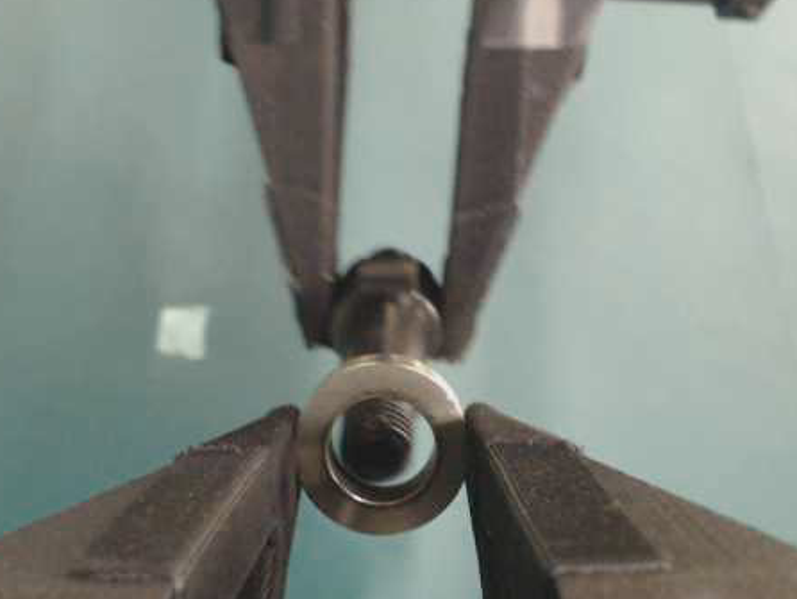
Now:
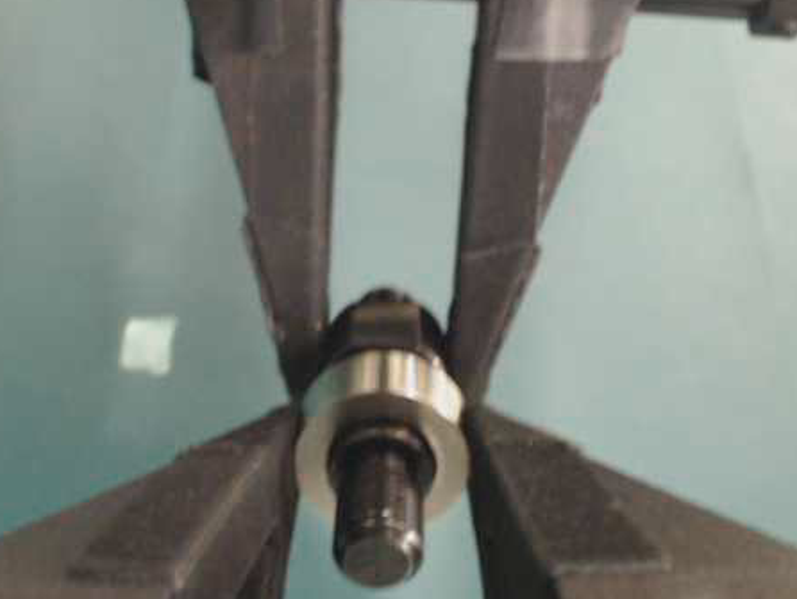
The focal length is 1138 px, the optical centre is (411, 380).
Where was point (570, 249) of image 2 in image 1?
[580, 236]
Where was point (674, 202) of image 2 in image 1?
[680, 190]
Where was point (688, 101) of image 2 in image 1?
[693, 92]
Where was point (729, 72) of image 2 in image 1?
[733, 64]
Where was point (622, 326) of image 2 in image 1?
[630, 309]
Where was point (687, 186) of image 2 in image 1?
[692, 175]
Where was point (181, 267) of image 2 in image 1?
[210, 256]
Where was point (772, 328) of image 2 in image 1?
[774, 309]
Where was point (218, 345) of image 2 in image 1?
[247, 330]
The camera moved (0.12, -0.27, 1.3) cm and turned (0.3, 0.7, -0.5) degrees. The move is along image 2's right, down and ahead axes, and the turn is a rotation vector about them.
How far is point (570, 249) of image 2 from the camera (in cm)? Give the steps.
Same point in image 1: (580, 236)
Lens distortion: small
Corrected for the turn = (580, 236) rotated by (-0.3, -0.7, 0.5) degrees = (567, 244)
Parallax in y = 244 - 249 = -5 px, too small to triangulate
Depth by eye ≈ 27.1 cm
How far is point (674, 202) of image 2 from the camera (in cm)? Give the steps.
Same point in image 1: (680, 190)
Lens distortion: small
Corrected for the turn = (680, 190) rotated by (-0.3, -0.7, 0.5) degrees = (667, 199)
Parallax in x = 667 - 674 = -7 px, too small to triangulate
Depth by eye ≈ 28.9 cm
